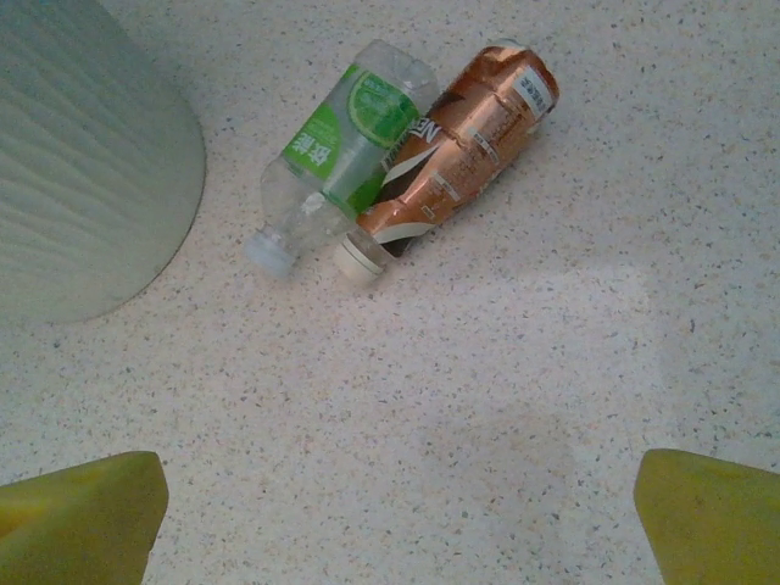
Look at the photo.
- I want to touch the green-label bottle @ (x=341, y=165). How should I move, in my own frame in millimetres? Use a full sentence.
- The TCP reaches the green-label bottle @ (x=341, y=165) after a tool-frame translation of 32 mm left, 18 mm up and 219 mm forward.
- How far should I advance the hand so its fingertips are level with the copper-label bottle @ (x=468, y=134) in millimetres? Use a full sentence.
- In the gripper's forward direction, the gap from the tips to the copper-label bottle @ (x=468, y=134) measures 208 mm.
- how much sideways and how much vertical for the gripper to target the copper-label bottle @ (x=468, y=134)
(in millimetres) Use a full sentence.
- In the wrist camera view, aligning the jaws with the copper-label bottle @ (x=468, y=134) takes a move of 40 mm right and 36 mm up.
